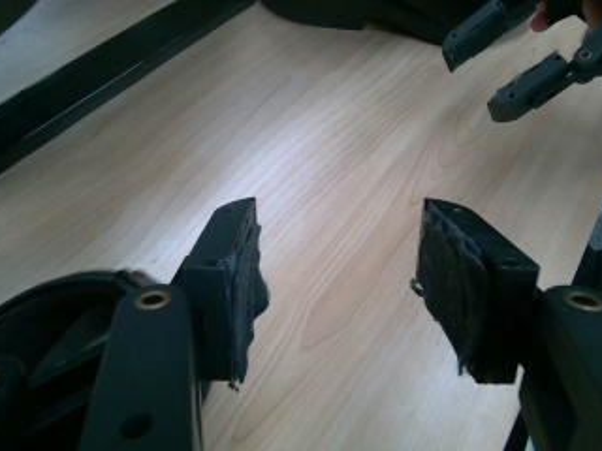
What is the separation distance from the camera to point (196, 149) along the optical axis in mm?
261

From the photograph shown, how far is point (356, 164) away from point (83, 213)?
0.176 metres

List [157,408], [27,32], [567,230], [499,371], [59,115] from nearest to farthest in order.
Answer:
1. [157,408]
2. [499,371]
3. [59,115]
4. [27,32]
5. [567,230]

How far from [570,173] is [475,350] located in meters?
0.338

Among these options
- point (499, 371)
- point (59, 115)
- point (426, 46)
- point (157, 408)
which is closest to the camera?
point (157, 408)

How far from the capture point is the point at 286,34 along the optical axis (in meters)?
0.322

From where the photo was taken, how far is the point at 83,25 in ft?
0.907

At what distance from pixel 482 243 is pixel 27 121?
0.820ft

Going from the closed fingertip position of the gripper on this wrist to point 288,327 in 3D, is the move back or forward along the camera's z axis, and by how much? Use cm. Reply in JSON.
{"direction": "forward", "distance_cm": 12.0}

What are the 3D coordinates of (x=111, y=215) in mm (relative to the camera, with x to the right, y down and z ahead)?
(-107, -6, 231)

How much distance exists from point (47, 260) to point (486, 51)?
39.5 cm

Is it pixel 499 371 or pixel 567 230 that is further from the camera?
pixel 567 230

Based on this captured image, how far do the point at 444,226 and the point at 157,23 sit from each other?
26.8cm

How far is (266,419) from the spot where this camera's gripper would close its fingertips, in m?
0.142

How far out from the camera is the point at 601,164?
0.362 m

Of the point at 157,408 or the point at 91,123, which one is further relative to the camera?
the point at 91,123

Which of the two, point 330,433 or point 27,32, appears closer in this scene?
point 330,433

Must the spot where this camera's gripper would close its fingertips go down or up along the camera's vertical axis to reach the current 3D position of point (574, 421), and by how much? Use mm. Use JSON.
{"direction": "down", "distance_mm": 27}

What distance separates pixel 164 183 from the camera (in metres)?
0.246

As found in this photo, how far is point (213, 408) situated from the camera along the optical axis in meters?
0.205

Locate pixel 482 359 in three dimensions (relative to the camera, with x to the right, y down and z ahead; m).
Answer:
(0.035, 0.026, 0.079)

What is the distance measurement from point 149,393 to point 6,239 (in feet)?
0.683

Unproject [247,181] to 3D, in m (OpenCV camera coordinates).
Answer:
(-0.034, -0.028, 0.262)

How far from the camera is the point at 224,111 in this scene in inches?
10.95

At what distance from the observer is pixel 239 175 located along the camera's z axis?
262 mm

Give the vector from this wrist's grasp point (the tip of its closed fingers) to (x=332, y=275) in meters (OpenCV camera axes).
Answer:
(0.010, 0.029, 0.140)

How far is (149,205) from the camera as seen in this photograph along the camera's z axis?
23.9 cm
